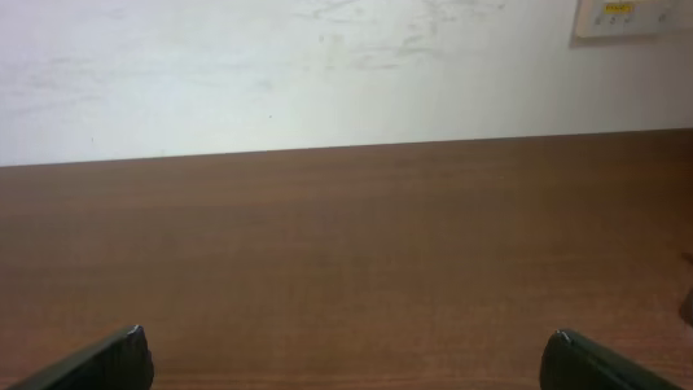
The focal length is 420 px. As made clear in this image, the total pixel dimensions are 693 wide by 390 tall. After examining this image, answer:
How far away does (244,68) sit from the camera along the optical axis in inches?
22.40

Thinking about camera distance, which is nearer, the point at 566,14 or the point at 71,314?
the point at 71,314

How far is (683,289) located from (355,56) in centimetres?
43.6

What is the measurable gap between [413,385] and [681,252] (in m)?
0.292

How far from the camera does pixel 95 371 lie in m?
0.074

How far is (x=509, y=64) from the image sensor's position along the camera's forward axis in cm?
57.7

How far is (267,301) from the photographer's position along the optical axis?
0.352 metres

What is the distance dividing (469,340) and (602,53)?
1.571ft

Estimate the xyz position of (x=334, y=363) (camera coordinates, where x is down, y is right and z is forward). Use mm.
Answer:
(119, -8, 296)

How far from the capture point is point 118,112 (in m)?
0.591

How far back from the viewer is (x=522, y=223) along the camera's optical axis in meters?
0.432

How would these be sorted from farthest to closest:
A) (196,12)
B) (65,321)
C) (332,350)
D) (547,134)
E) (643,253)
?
(547,134), (196,12), (643,253), (65,321), (332,350)

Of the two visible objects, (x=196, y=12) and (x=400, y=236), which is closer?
(x=400, y=236)

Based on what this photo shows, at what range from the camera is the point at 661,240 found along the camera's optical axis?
1.299 feet

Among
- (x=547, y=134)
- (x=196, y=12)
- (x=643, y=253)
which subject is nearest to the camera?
(x=643, y=253)

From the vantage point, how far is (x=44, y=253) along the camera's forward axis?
428 millimetres

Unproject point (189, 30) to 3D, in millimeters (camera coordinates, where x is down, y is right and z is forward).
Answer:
(-214, -204, 543)

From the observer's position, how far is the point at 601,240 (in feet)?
1.314

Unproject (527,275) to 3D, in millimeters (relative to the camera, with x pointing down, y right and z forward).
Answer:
(70, 158, 364)

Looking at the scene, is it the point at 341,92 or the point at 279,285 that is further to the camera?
the point at 341,92

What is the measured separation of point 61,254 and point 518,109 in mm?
599

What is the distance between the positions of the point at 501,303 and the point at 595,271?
0.324ft

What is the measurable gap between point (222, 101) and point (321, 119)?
0.142 meters
